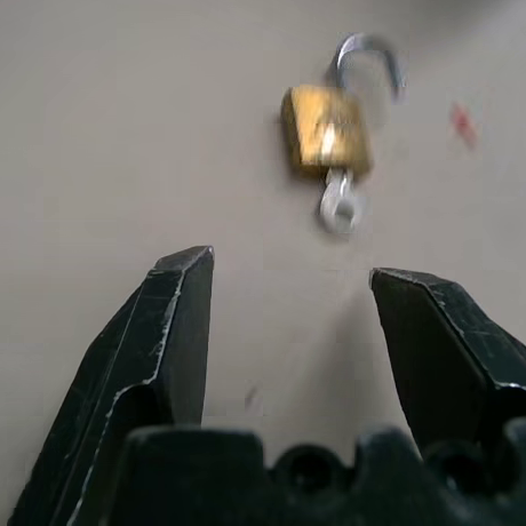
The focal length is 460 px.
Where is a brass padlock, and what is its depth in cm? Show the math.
Location: (325, 130)
Endpoints: (282, 110), (368, 138)
Apparent size = √((368 - 282)² + (138 - 110)²) = 90 px
Physical size ≈ 2.6 cm
Distance = focal length · physical size / apparent size = 460 · 2.6 / 90 = 13.3 cm
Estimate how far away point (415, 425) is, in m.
0.085
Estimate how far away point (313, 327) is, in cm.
11.1
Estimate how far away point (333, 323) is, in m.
0.113
